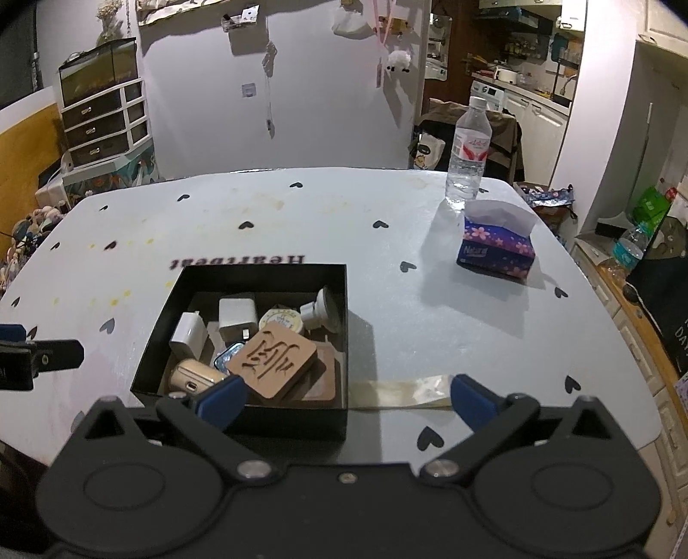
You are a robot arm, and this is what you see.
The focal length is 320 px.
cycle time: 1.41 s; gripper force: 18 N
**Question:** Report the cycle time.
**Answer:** The cycle time is 1.41 s.

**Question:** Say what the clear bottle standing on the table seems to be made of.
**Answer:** Clear plastic

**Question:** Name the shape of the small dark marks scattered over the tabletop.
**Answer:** Hearts

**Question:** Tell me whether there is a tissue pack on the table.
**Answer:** Yes, there is.

**Question:** What's the distance to the spot at (320, 310) from the camera position? Measure in m.
**Answer:** approximately 0.340 m

